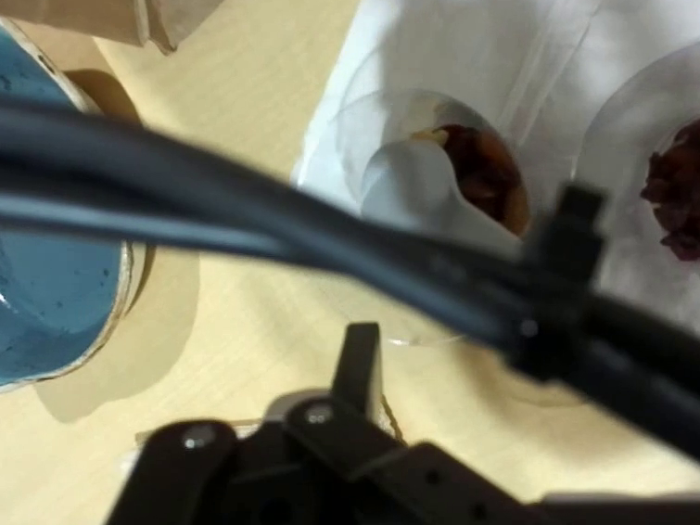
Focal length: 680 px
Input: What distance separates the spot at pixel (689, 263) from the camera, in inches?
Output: 9.7 inches
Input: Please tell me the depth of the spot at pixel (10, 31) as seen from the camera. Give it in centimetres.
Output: 34.6 centimetres
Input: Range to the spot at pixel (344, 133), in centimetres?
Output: 31.0 centimetres
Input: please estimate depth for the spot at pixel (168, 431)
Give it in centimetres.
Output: 11.0 centimetres
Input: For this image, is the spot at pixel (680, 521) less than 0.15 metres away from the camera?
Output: yes
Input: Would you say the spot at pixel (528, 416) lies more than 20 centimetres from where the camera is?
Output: yes
